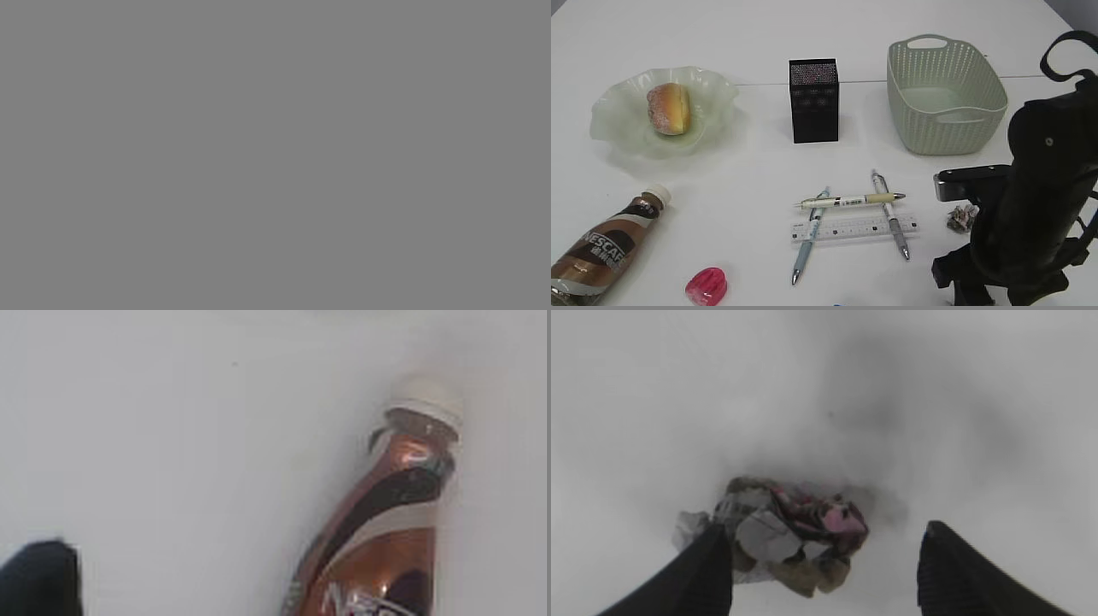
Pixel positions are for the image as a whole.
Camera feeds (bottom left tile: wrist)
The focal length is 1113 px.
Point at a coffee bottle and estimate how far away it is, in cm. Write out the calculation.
Location: (355, 615)
Edge pixels: (301, 565), (430, 615)
Span in the image = √((430 − 301)² + (615 − 565)²) = 138 px
Real span ≈ 5.4 cm
Distance from the camera = focal length × real span / span in the image = 1113 × 5.4 / 138 = 43.6 cm
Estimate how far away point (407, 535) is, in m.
0.438
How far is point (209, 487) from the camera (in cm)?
48.8
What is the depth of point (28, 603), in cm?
10.1
